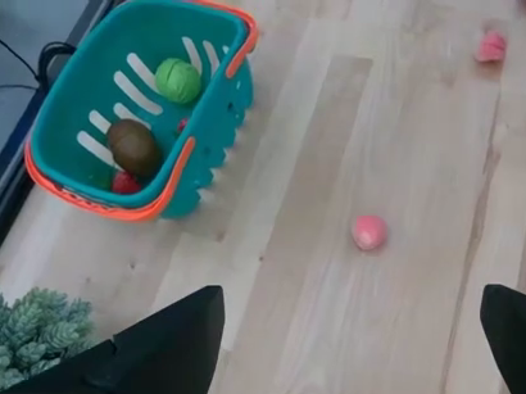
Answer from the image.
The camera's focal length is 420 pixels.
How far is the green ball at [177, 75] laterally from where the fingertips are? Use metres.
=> 0.167 left
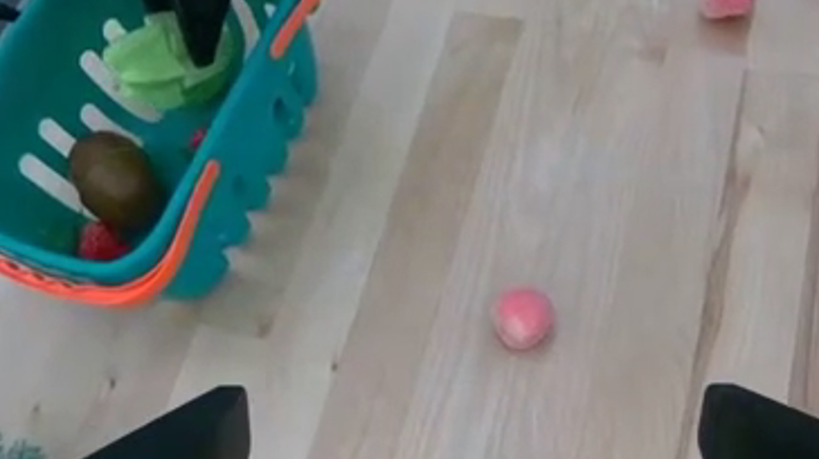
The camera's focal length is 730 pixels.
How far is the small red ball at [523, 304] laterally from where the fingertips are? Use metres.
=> 0.046 right
